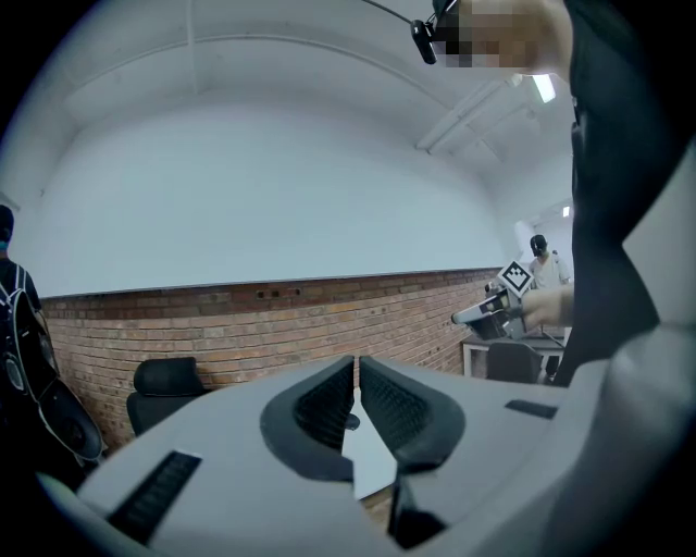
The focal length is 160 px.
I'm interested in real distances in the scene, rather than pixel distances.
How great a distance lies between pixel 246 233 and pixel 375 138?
133.6 cm

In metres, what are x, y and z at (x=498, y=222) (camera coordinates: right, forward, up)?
(2.484, 2.104, 0.920)

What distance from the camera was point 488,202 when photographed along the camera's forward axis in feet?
6.799

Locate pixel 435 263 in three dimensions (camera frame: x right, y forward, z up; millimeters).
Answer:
(654, 1163, 105)

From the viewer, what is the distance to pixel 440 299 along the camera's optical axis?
1.325 meters

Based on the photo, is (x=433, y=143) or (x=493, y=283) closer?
(x=493, y=283)

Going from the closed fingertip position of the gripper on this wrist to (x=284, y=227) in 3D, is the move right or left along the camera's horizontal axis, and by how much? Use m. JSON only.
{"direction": "left", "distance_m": 0.329}

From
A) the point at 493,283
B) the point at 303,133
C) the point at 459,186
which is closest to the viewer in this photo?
the point at 493,283

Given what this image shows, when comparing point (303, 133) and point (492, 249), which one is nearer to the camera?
point (303, 133)

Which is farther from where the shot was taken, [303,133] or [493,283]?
[303,133]

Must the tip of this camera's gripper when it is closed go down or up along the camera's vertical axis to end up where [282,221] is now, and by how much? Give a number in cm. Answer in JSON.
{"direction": "up", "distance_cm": 33.5}

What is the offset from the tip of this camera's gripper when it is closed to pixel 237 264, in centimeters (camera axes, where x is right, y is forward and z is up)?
(-50.8, 54.2, 11.0)

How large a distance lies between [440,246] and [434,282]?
31.1cm

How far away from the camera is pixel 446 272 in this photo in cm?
141.8

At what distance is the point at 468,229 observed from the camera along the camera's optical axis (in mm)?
1512

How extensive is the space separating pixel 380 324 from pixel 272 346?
0.662 m

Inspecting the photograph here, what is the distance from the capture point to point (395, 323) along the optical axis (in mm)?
1093

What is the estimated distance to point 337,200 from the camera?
91.2 cm

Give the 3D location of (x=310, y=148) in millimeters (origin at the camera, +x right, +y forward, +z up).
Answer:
(-256, 904, 851)

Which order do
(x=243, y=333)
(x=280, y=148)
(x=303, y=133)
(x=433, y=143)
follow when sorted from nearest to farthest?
(x=243, y=333) → (x=280, y=148) → (x=303, y=133) → (x=433, y=143)

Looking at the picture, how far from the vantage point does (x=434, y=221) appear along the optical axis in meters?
1.256

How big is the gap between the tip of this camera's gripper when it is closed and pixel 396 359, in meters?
1.116

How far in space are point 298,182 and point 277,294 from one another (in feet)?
2.090

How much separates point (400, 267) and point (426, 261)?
26.7cm

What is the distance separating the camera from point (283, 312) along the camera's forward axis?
830mm

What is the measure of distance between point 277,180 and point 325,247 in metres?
0.472

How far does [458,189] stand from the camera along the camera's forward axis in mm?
1620
